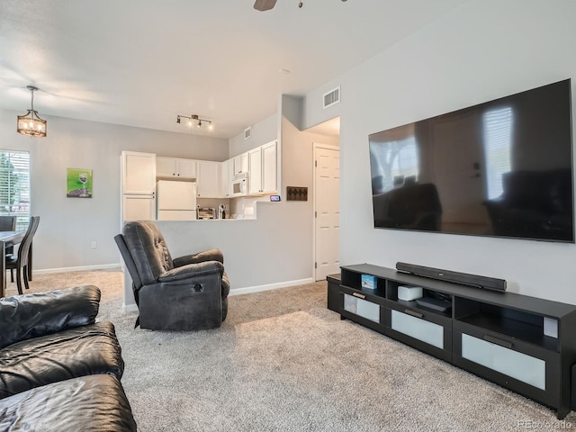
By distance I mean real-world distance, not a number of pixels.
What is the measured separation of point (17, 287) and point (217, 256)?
3.00 meters

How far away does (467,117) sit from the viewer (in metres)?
2.34

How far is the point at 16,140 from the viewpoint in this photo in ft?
17.4

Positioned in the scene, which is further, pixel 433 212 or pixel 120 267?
pixel 120 267

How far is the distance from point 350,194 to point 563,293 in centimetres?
217

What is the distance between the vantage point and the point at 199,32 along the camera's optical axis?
291cm

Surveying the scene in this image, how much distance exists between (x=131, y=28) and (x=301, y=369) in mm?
3305

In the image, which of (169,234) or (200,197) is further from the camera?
(200,197)

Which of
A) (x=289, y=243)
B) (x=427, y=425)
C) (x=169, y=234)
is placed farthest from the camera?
(x=289, y=243)

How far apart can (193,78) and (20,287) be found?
3531 millimetres

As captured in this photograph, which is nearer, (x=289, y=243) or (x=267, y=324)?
(x=267, y=324)

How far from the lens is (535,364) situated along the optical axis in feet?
5.83

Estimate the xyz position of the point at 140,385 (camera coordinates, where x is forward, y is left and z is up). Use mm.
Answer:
(2008, 968, -1116)

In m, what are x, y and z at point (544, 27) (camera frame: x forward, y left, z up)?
(2.07, -1.75, 1.28)

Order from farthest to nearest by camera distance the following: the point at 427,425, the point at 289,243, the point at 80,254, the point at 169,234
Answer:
the point at 80,254 → the point at 289,243 → the point at 169,234 → the point at 427,425

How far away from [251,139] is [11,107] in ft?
13.2

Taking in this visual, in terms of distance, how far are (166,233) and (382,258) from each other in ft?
8.38

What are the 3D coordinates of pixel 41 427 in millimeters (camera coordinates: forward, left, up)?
(883, 712, -613)

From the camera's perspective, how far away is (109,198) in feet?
19.6

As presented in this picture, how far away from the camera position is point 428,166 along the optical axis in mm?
2656

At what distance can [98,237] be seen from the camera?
5887 millimetres

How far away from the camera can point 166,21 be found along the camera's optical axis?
274 cm

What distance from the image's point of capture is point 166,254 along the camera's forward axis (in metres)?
3.30
